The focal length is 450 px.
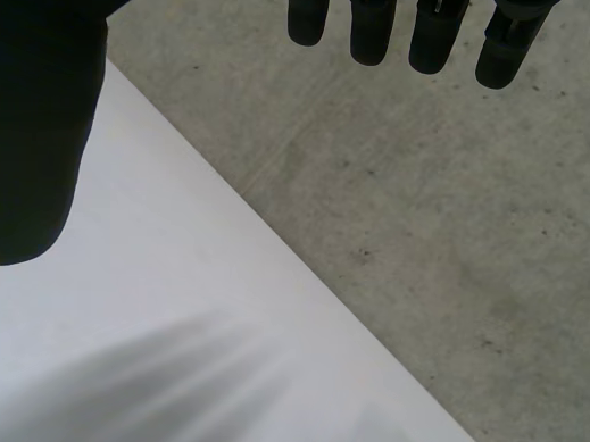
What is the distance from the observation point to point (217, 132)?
0.74 m

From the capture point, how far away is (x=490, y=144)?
602 mm

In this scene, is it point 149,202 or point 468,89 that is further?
point 468,89

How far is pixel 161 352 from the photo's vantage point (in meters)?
0.30

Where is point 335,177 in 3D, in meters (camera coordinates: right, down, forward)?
(0.061, -0.065, 0.675)

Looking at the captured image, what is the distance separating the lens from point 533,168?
0.58m

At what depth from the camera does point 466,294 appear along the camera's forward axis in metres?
0.61

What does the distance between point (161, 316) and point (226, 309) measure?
87mm

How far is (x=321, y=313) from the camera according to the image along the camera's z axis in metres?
0.57

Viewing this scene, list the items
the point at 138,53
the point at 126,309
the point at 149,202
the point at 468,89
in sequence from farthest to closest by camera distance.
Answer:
the point at 138,53, the point at 468,89, the point at 149,202, the point at 126,309

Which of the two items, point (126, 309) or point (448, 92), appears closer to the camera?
point (126, 309)

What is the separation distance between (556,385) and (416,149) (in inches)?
14.14

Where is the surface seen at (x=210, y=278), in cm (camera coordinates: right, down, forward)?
(-8.2, 5.7, 43.6)

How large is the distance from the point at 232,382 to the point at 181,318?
2.49 inches

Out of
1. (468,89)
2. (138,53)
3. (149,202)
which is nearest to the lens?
(149,202)

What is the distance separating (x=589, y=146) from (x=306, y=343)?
16.98 inches

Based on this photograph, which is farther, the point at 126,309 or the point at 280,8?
the point at 280,8

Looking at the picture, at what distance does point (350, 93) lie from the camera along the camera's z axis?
0.67m

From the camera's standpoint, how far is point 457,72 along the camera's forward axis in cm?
61.6

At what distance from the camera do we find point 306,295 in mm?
586

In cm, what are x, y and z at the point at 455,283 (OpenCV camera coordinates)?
(22.0, 8.6, 61.7)

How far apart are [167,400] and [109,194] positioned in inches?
9.17

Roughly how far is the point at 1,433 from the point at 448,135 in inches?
23.06
